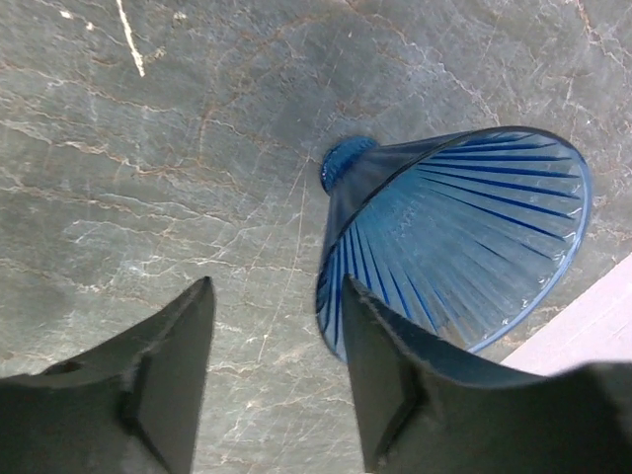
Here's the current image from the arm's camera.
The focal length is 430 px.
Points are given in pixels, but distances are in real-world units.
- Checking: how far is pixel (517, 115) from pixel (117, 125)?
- 18.8 cm
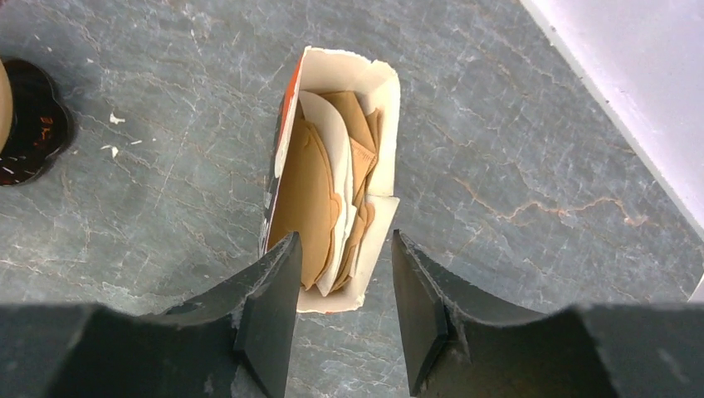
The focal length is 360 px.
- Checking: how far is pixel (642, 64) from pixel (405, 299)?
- 40.6 cm
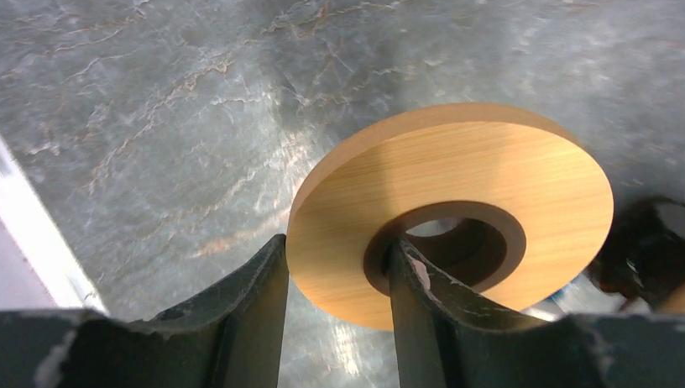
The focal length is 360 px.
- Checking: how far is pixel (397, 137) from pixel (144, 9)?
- 18.5 cm
